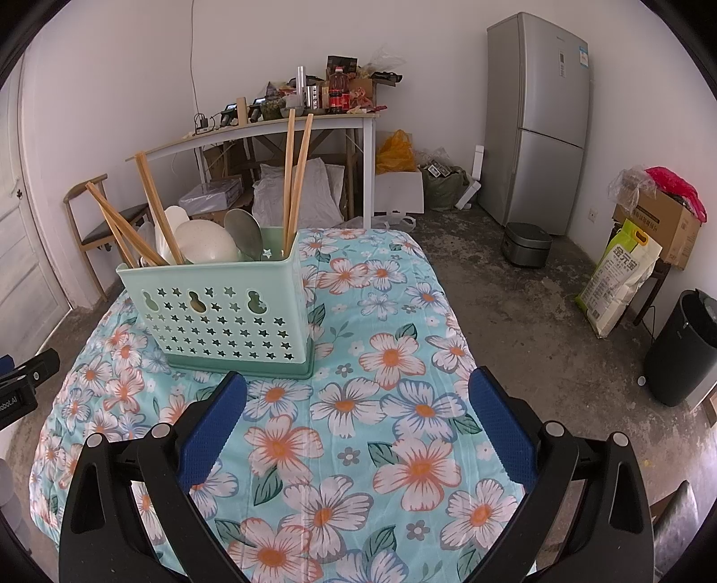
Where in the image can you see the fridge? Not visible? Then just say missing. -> (538, 121)
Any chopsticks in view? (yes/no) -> Yes
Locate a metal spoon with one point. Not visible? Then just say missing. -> (244, 236)
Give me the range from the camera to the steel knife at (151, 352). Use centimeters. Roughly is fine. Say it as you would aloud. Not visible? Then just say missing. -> missing
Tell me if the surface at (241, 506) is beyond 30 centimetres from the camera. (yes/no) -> No
